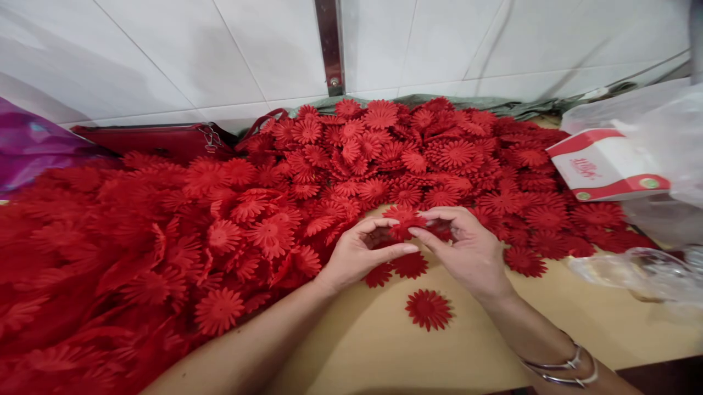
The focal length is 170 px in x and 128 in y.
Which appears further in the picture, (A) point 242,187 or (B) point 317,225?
(A) point 242,187

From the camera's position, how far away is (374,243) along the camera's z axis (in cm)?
27.3

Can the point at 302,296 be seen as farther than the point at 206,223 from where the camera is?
No

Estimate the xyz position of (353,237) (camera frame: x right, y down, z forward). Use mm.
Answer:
(5, 67, 229)

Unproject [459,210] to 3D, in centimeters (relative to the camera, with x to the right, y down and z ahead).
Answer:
(13.5, 1.9, 21.3)

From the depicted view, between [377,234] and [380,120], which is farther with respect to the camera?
[380,120]

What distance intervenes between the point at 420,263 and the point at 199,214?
35.2 centimetres

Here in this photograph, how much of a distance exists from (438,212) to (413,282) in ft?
0.488

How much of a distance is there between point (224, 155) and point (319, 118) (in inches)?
8.53

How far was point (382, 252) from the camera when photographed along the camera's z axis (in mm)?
205

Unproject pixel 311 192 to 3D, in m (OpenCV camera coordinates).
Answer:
(-0.071, -0.018, 0.321)

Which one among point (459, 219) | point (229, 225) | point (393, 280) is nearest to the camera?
point (459, 219)

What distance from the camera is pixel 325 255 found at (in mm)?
257

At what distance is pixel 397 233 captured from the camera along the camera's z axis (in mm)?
232

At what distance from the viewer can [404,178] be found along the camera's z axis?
0.987 ft

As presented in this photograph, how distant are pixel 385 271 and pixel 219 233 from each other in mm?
247

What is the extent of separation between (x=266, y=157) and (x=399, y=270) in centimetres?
38.3

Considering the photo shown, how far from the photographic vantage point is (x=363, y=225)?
24.2cm

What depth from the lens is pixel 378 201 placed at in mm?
318

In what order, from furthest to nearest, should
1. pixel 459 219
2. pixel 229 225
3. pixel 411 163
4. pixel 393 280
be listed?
pixel 411 163, pixel 393 280, pixel 229 225, pixel 459 219

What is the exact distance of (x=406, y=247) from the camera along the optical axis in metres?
0.199

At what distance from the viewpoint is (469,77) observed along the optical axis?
38.9 centimetres

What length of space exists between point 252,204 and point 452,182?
0.330 meters
